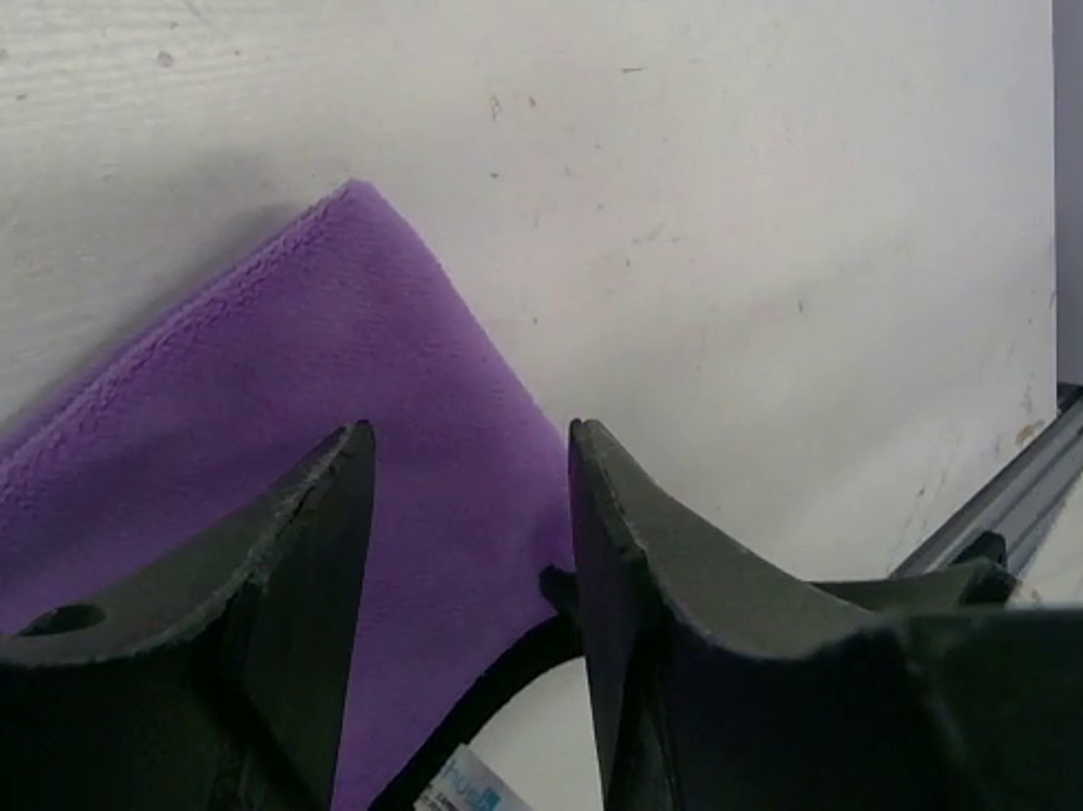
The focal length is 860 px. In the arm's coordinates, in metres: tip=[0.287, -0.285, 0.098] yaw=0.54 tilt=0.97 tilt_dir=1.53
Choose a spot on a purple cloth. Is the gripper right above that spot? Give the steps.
Purple cloth: pixel (341, 325)
Spot straight below the gripper: (299, 373)
Gap right in the picture ≈ 0.009 m
Gap up in the picture ≈ 0.011 m
Picture right, in the arm's axes = (cos(yaw), sin(yaw)) = (cos(0.54), sin(0.54)) = (0.858, 0.514)
Picture up, in the arm's axes = (-sin(yaw), cos(yaw)) = (-0.514, 0.858)
Move = gap right * picture right + gap up * picture up = 0.009 * (0.858, 0.514) + 0.011 * (-0.514, 0.858) = (0.002, 0.014) m
New position = tip + move = (0.287, -0.285) + (0.002, 0.014) = (0.289, -0.271) m
Distance to move = sqrt(0.002^2 + 0.014^2) = 0.014 m
Lined up (within 0.02 m)? 0.014 < 0.02, so yes
